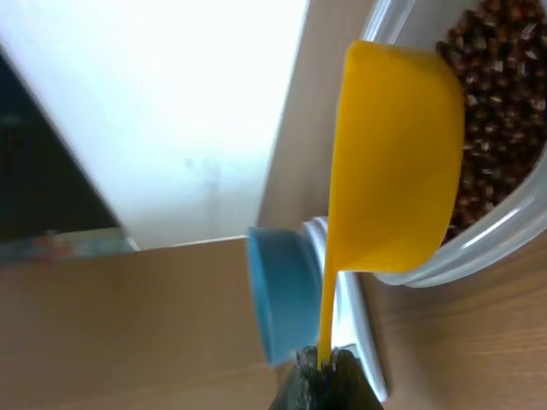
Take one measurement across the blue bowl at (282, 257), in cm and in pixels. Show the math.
Physical size ≈ 13.6 cm
Edges: (279, 230), (294, 353)
Size in pixels = sqrt((294 - 279)^2 + (353 - 230)^2) = 124 px
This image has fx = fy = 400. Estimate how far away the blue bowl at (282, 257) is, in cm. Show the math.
Depth = focal length * physical size / size in pixels = 400 * 13.6 / 124 = 43.9 cm
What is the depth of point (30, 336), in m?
1.069
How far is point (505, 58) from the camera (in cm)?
15.8
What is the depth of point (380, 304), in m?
0.398
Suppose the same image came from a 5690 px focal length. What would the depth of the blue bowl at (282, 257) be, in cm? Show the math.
Depth = focal length * physical size / size in pixels = 5690 * 13.6 / 124 = 624.1 cm
